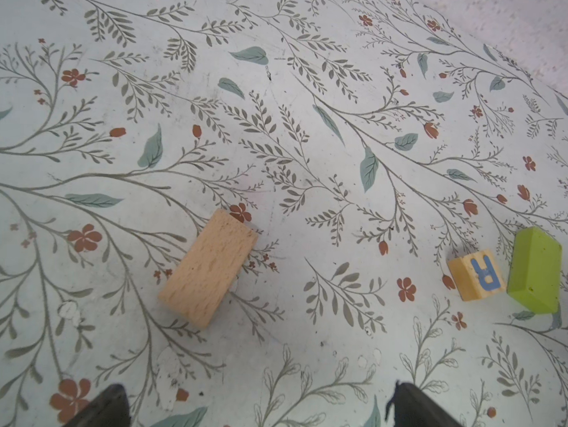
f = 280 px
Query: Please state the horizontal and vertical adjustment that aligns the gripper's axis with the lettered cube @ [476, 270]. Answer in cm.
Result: 15.7 centimeters to the right / 2.3 centimeters down
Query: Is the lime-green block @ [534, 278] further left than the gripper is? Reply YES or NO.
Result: NO
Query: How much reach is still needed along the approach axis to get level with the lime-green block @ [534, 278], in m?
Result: about 0.116 meters
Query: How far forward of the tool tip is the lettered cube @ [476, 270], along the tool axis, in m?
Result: about 0.110 meters
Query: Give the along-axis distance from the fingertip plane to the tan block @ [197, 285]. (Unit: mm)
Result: about 64 millimeters
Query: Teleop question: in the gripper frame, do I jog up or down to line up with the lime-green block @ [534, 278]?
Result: down
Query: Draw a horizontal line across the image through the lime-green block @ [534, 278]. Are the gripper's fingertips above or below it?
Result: below
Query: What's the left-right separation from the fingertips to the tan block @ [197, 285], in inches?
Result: 1.3 inches to the left
